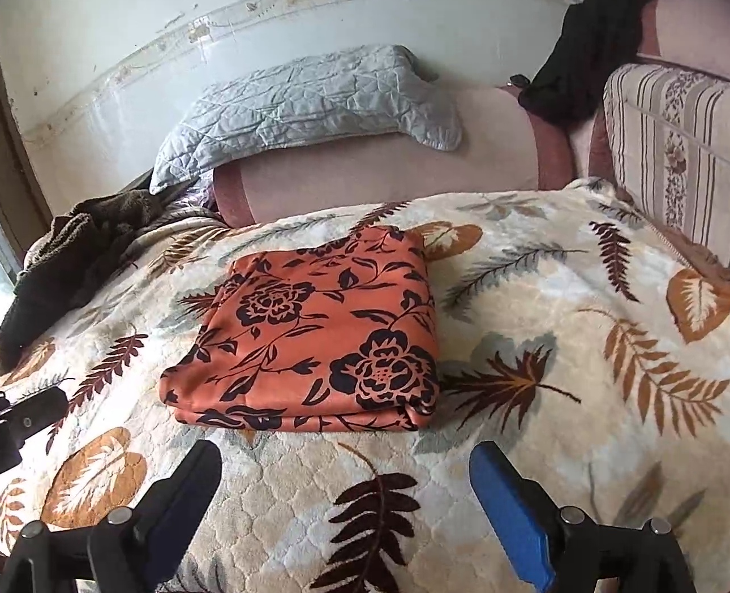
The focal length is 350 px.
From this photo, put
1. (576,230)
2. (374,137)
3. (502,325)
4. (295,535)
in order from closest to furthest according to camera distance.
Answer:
(295,535) < (502,325) < (576,230) < (374,137)

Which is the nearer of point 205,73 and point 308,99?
point 308,99

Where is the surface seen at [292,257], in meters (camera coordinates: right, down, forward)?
(-0.089, -0.049, 0.421)

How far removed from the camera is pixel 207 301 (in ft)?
1.51

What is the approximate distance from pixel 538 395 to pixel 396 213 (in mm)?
415

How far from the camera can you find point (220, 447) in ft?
0.84

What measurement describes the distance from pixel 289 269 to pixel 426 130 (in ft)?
1.30

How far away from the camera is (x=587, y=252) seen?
418 mm

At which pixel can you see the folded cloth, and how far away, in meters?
(320,337), 0.279 meters

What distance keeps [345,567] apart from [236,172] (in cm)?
73.3

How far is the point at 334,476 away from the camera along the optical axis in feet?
0.73

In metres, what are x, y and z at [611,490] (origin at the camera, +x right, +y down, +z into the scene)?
(0.175, 0.124, 0.167)

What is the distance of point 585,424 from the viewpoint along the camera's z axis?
0.22 metres

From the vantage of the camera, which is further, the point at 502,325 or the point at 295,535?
the point at 502,325

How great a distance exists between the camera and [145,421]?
0.29 meters

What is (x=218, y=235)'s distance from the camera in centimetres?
68.0

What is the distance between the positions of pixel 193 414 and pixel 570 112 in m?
0.84

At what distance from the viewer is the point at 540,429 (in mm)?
226
